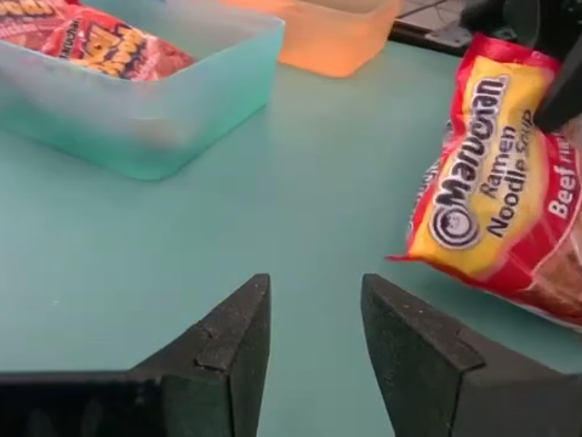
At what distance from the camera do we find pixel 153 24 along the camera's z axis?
0.370 metres

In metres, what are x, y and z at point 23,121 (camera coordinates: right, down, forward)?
(-0.177, -0.064, 0.253)

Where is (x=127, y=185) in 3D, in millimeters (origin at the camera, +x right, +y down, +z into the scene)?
(-101, -20, 239)

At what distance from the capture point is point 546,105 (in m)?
0.186

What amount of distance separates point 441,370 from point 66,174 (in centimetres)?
24.6

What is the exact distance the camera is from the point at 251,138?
301mm

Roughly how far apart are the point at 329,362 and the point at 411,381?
3.74 inches

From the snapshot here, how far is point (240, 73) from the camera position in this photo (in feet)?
0.919

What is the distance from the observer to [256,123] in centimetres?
32.2

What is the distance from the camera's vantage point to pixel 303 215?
0.783 feet

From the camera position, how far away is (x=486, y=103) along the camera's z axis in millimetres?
196

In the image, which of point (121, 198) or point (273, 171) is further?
point (273, 171)

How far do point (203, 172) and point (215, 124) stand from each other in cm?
4.0

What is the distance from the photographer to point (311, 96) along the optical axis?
1.235 feet

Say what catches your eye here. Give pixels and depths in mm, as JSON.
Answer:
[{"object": "packet", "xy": [520, 193], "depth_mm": 179}]

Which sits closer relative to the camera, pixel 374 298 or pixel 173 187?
pixel 374 298

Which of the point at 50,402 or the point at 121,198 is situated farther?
the point at 121,198

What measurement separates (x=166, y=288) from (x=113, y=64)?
17.9 centimetres
